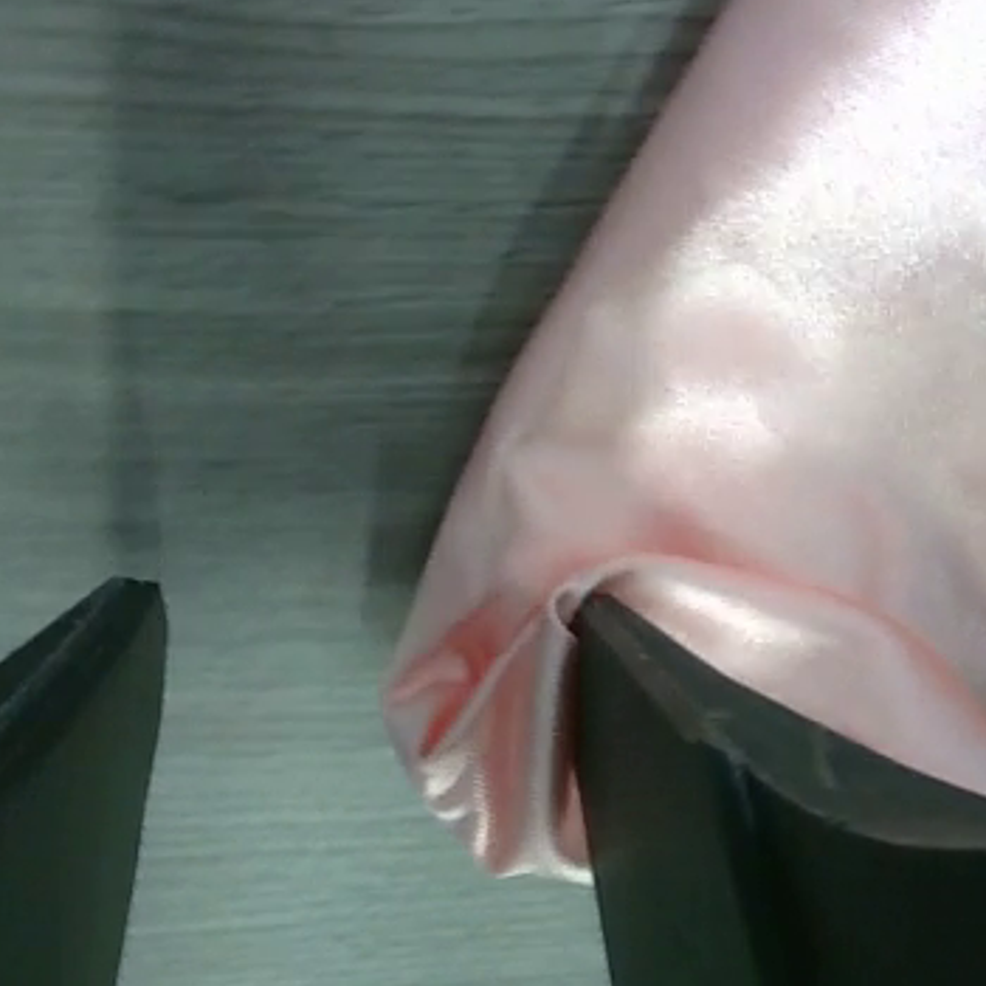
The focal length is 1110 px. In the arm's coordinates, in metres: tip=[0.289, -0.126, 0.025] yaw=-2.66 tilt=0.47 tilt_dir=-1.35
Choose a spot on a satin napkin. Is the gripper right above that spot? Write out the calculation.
Satin napkin: pixel (900, 373)
Going straight down, the gripper lands at: (348, 563)
Offset right in the picture ≈ 0.077 m
Offset up in the picture ≈ 0.029 m
Picture right, in the arm's axes = (cos(yaw), sin(yaw)) = (cos(-2.66), sin(-2.66)) = (-0.886, -0.463)
Picture up, in the arm's axes = (-sin(yaw), cos(yaw)) = (0.463, -0.886)
Move = offset right · picture right + offset up · picture up = 0.077 · (-0.886, -0.463) + 0.029 · (0.463, -0.886) = (-0.055, -0.061) m
New position = tip + move = (0.289, -0.126) + (-0.055, -0.061) = (0.234, -0.187) m
Distance to move = √((-0.055)² + (-0.061)²) = 0.082 m
Lined up (within 0.02 m)? 0.082 ≥ 0.02, so no
